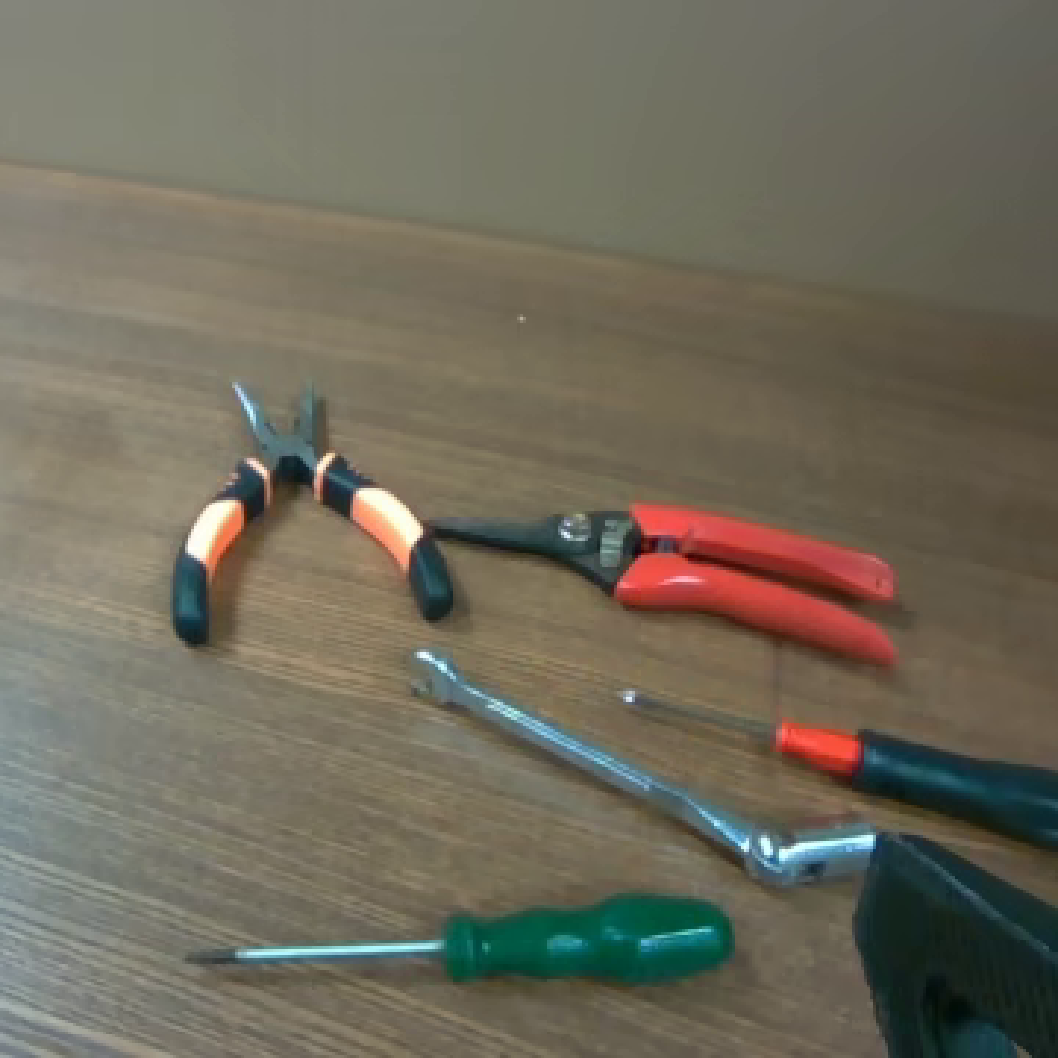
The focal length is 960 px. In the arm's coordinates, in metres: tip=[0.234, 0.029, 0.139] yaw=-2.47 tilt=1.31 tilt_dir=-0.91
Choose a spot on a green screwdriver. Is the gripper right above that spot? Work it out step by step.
Green screwdriver: pixel (492, 947)
Going straight down, the gripper lands: below the picture
Offset right in the picture ≈ 0.032 m
Offset up in the picture ≈ 0.065 m
Picture right, in the arm's axes = (cos(yaw), sin(yaw)) = (cos(-2.47), sin(-2.47)) = (-0.783, -0.622)
Picture up, in the arm's axes = (-sin(yaw), cos(yaw)) = (0.622, -0.783)
Move = offset right × picture right + offset up × picture up = 0.032 × (-0.783, -0.622) + 0.065 × (0.622, -0.783) = (0.015, -0.071) m
Target = tip + move = (0.234, 0.029) + (0.015, -0.071) = (0.249, -0.042) m
Distance to move = √(0.015² + (-0.071)²) = 0.073 m
Lined up (within 0.02 m)? 0.073 ≥ 0.02, so no
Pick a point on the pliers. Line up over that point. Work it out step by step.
Pliers: pixel (292, 465)
Going straight down, the gripper lands: below the picture
Offset right in the picture ≈ -0.037 m
Offset up in the picture ≈ 0.270 m
Picture right, in the arm's axes = (cos(yaw), sin(yaw)) = (cos(-2.47), sin(-2.47)) = (-0.783, -0.622)
Picture up, in the arm's axes = (-sin(yaw), cos(yaw)) = (0.622, -0.783)
Move = offset right × picture right + offset up × picture up = -0.037 × (-0.783, -0.622) + 0.270 × (0.622, -0.783) = (0.197, -0.188) m
Target = tip + move = (0.234, 0.029) + (0.197, -0.188) = (0.431, -0.159) m
Distance to move = √(0.197² + (-0.188)²) = 0.272 m
Lined up already (within 0.02 m)? 0.272 ≥ 0.02, so no
